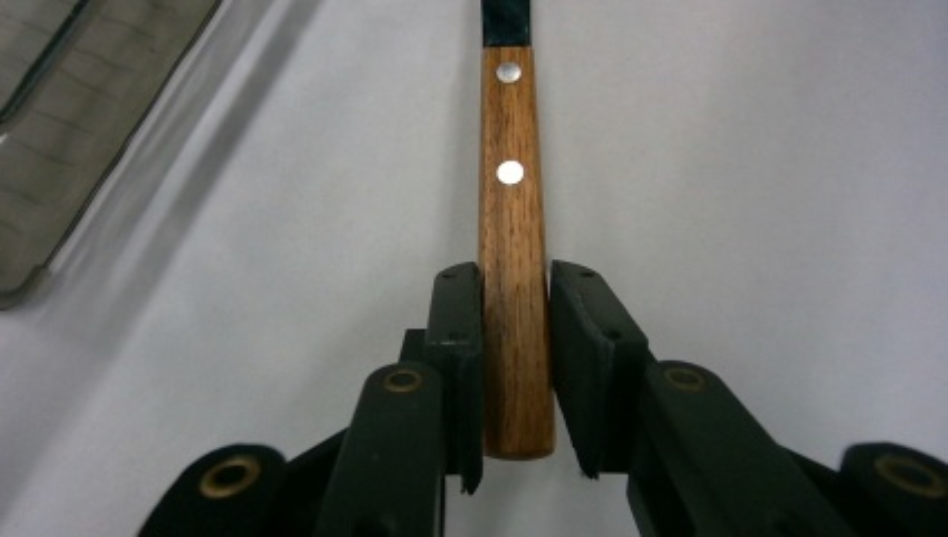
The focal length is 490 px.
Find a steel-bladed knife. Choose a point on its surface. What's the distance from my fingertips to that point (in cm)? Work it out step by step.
Where the fingertips would meet: at (515, 301), depth ≈ 11.4 cm
Steel-bladed knife: at (513, 224), depth ≈ 9.3 cm
Forward = object depth − fingertip depth = 9.3 − 11.4 = -2.1 cm
Right of the fingertips ≈ -0.2 cm
Down from the fingertips ≈ -1.6 cm
Total distance = √(forward² + right² + down²) = √((-2.1)² + (-0.2)² + (-1.6)²) = 2.6 cm
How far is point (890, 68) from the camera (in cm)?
14.0
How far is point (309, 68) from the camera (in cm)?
13.5
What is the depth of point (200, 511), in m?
0.051
